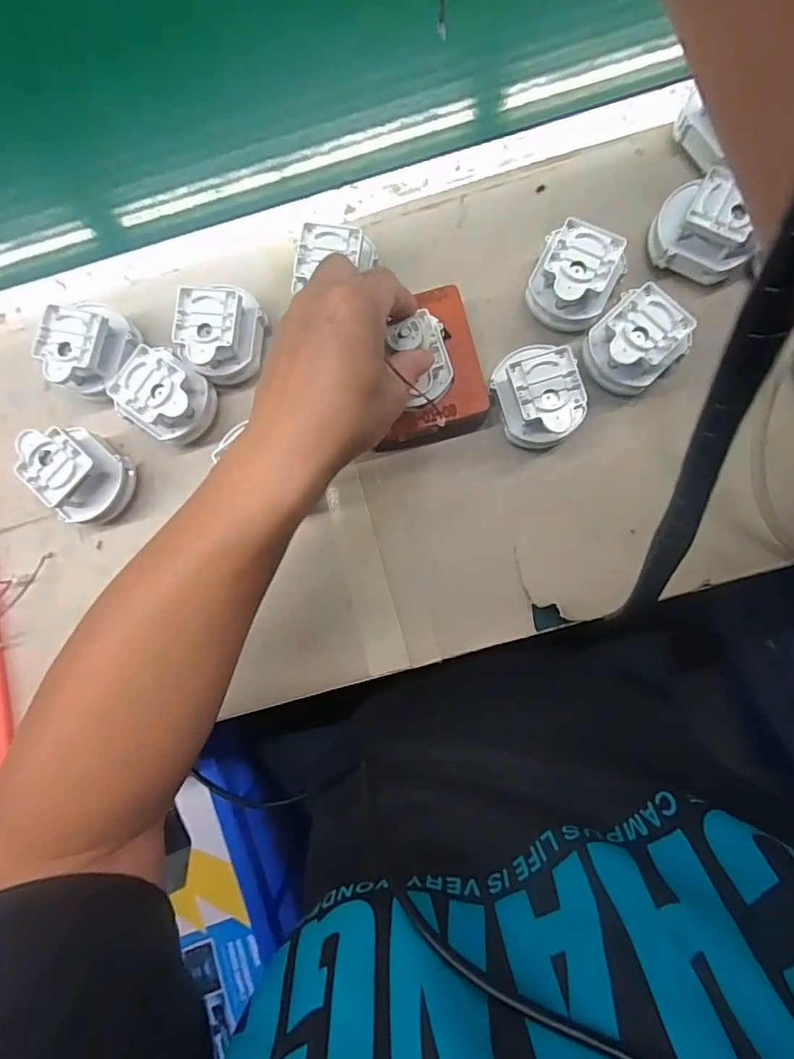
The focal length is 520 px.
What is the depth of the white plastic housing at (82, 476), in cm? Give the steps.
Opposite edges: (14, 472), (137, 472)
Real span: about 9.2 cm
Apparent span = 137 - 14 = 123 px
Distance from the camera = focal length * real span / apparent span = 520 * 9.2 / 123 = 38.9 cm
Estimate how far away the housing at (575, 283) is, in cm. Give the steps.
Opposite edges: (599, 227), (553, 331)
Real span: about 8.3 cm
Apparent span = sqrt((599 - 553)^2 + (331 - 227)^2) = 114 px
Distance from the camera = focal length * real span / apparent span = 520 * 8.3 / 114 = 37.9 cm
